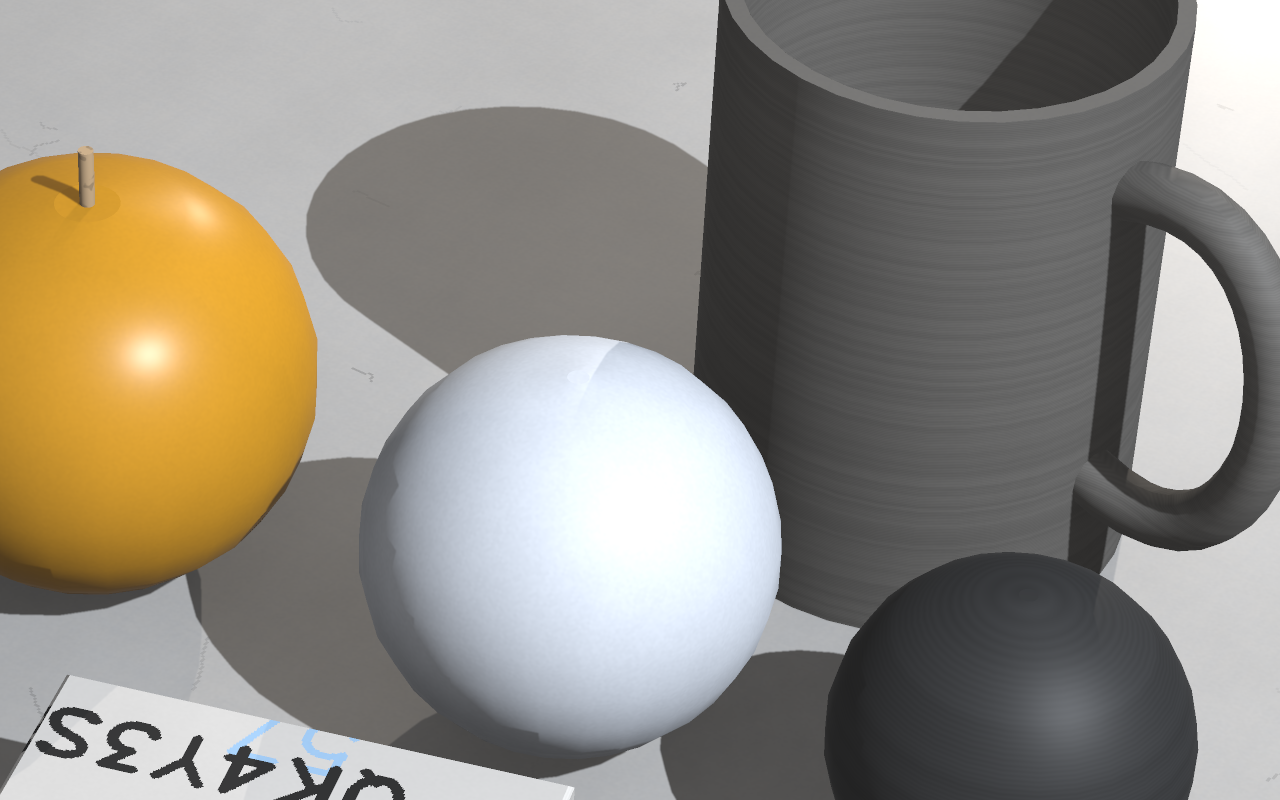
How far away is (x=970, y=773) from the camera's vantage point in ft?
2.180

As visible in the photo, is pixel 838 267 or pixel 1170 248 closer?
pixel 838 267

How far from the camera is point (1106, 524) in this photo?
74.5cm

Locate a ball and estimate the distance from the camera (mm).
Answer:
(570, 546), 682 mm

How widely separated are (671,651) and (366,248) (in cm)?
16.7

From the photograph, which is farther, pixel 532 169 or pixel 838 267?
pixel 532 169

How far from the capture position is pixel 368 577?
70.4 cm

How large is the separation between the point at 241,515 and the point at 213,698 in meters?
0.030

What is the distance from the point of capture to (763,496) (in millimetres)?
704

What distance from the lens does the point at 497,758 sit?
0.725 metres

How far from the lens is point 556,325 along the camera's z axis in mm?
818

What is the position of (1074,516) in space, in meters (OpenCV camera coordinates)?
(0.072, 0.019, 0.751)

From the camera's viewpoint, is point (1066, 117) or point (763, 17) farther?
point (763, 17)

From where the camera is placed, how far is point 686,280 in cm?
83.1

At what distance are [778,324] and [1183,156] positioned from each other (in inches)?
6.61

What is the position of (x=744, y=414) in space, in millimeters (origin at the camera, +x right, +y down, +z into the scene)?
(17, 2, 745)

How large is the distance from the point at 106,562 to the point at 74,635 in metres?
0.025

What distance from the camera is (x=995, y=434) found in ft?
2.394
